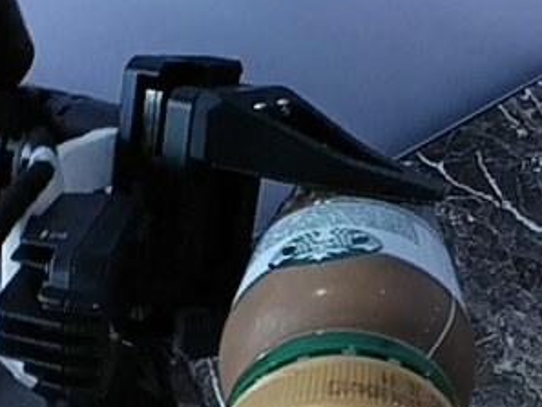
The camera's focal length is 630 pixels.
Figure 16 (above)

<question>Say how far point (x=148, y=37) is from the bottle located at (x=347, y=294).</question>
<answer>51.8 cm</answer>
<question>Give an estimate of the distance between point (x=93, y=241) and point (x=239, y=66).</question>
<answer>11.8 cm</answer>
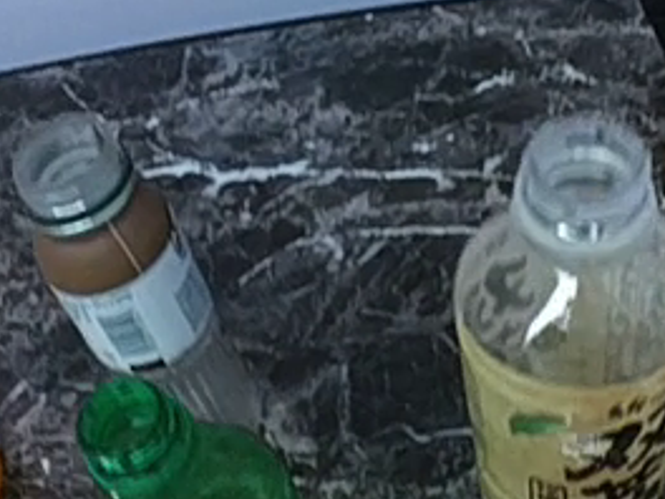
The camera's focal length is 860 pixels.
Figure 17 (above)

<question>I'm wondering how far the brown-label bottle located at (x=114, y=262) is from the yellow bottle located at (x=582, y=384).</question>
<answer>16.4 cm</answer>
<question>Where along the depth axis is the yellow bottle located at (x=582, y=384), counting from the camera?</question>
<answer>18.4 cm</answer>
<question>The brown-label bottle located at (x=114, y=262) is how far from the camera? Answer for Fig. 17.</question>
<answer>28.4 cm</answer>
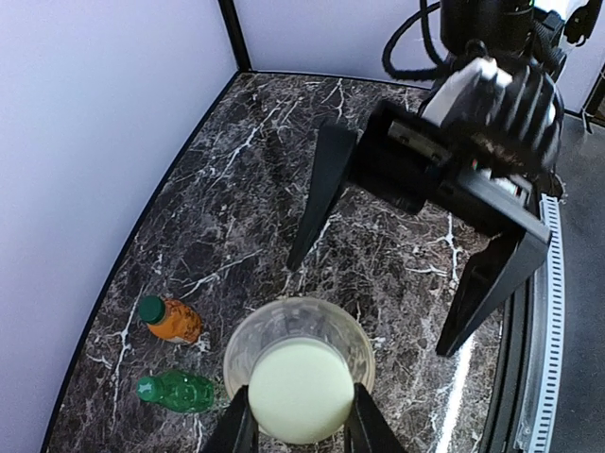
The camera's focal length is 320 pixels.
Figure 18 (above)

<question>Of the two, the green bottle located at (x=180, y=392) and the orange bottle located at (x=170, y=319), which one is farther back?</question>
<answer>the orange bottle</answer>
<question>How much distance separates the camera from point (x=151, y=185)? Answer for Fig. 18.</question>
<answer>68.0 cm</answer>
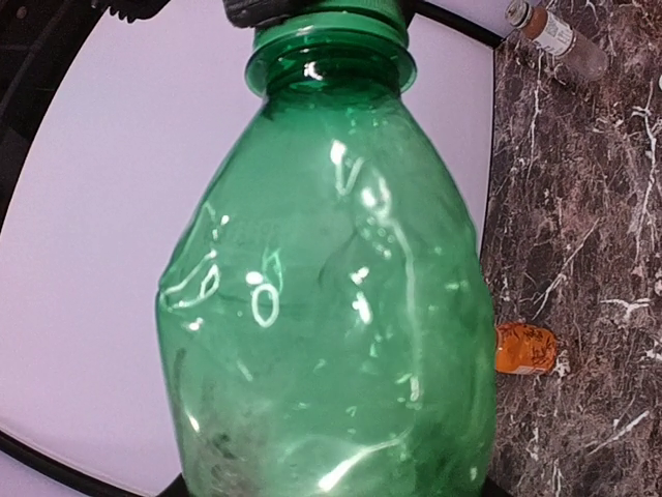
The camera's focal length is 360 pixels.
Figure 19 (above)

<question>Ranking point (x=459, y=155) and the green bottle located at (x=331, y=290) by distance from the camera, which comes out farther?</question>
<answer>point (x=459, y=155)</answer>
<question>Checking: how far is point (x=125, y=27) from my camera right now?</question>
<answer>61.5 cm</answer>
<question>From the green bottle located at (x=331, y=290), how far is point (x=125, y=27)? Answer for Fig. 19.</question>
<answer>88.7 cm</answer>
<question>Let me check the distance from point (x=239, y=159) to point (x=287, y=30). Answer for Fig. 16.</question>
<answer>46.8 cm</answer>
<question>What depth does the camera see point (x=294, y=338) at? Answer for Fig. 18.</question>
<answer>9.0 cm</answer>
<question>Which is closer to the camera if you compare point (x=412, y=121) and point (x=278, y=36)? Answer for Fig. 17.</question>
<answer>point (x=412, y=121)</answer>
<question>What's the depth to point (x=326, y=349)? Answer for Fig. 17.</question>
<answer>41.2 cm</answer>
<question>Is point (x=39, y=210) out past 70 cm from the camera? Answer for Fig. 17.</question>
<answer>no</answer>
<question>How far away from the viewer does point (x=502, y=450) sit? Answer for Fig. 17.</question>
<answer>22.5 cm</answer>
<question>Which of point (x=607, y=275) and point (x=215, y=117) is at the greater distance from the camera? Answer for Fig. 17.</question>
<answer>point (x=215, y=117)</answer>
